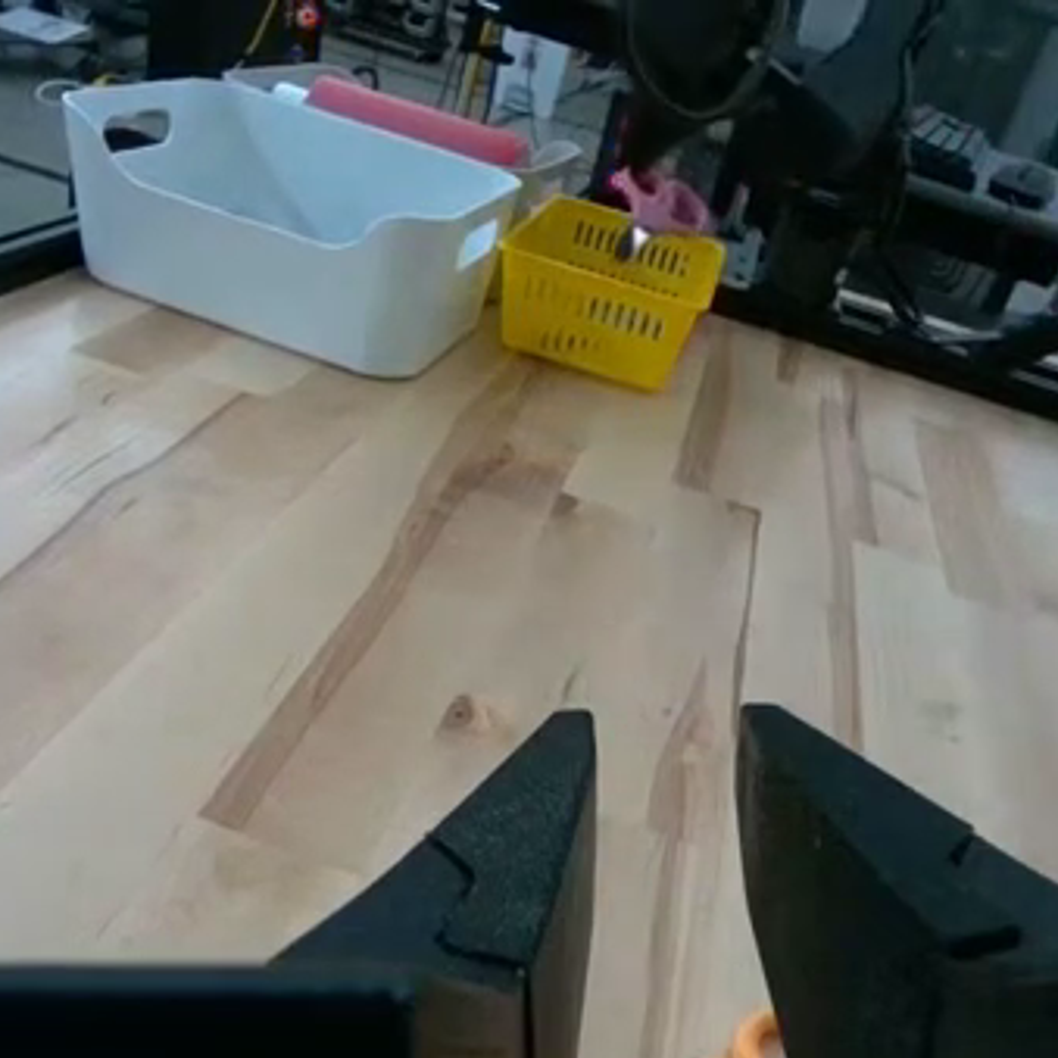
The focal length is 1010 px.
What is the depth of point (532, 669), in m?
0.333
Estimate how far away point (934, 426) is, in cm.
62.6
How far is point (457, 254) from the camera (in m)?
0.475
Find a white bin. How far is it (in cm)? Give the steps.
Pixel: (332, 269)
Opposite edges: (70, 151), (484, 290)
Span in pixels = √((484 - 70)² + (290 - 151)²) = 437 px
True span ≈ 20.2 cm
Distance = focal length × true span / span in pixels = 1010 × 20.2 / 437 = 46.7 cm
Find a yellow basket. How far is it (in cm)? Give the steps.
Pixel: (603, 310)
Opposite edges: (504, 262), (695, 319)
Span in pixels = √((695 - 504)² + (319 - 262)²) = 199 px
True span ≈ 10.3 cm
Distance = focal length × true span / span in pixels = 1010 × 10.3 / 199 = 52.3 cm
